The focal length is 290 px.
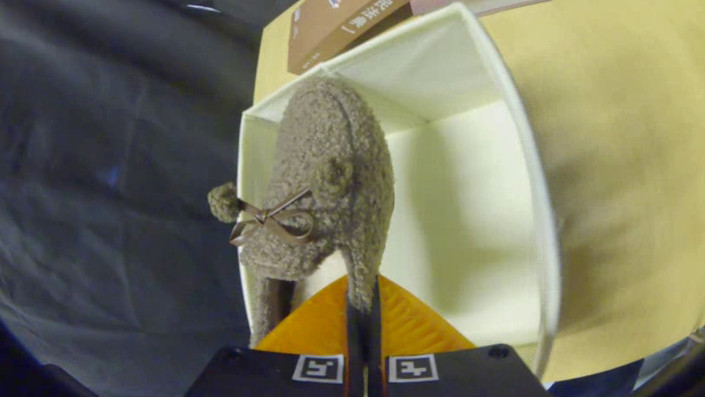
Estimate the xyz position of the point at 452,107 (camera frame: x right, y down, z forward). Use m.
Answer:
(0.095, -0.097, 0.246)

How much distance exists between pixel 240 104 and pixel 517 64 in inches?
28.88

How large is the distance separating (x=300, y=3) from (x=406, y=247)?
27.27 inches

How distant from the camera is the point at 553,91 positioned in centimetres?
21.4

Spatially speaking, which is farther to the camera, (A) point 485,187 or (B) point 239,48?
(B) point 239,48

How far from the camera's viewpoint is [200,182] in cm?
66.1

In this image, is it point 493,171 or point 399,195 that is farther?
point 399,195

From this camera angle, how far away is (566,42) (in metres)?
0.20

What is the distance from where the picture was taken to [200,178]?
661 mm

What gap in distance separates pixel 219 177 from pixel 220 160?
0.05 m

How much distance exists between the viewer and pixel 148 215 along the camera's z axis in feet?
1.79

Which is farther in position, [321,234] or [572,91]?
[572,91]

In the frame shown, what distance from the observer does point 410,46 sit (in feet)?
0.47

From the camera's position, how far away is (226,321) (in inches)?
25.35

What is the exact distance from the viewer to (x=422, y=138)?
0.975ft

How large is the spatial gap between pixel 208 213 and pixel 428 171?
1.941ft

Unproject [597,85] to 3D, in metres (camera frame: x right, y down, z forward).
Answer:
(0.240, -0.118, 0.181)
